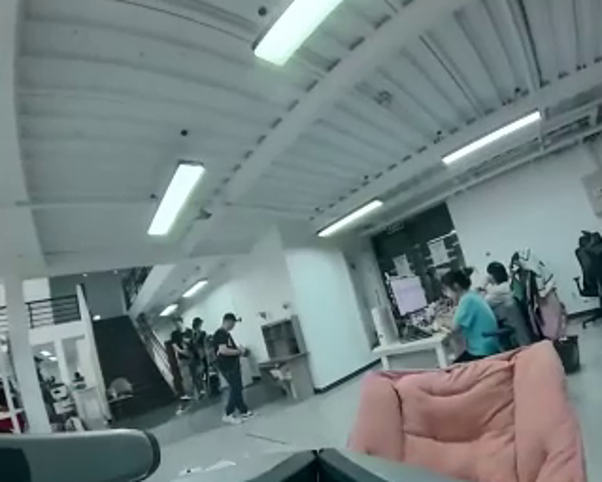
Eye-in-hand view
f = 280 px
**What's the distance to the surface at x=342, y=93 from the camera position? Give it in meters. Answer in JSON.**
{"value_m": 2.19}

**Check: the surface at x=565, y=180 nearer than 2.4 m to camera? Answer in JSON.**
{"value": false}

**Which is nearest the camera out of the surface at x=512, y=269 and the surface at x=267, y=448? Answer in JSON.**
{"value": "surface at x=512, y=269"}

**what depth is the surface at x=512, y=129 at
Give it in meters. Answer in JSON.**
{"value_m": 2.65}

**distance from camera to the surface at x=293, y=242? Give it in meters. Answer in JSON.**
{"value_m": 4.71}

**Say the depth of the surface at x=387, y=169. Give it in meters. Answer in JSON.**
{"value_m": 4.01}

